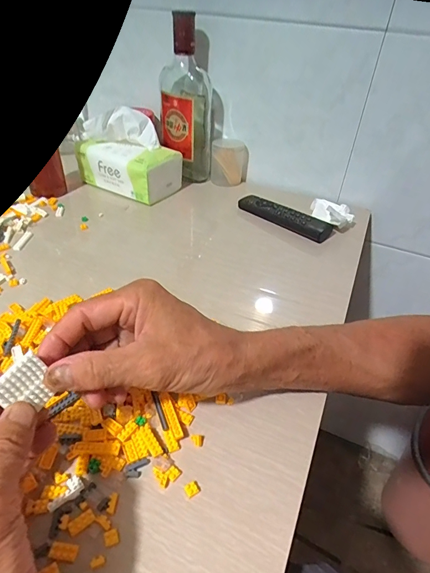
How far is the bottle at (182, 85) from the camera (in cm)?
59.8
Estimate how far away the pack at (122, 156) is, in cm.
59.2
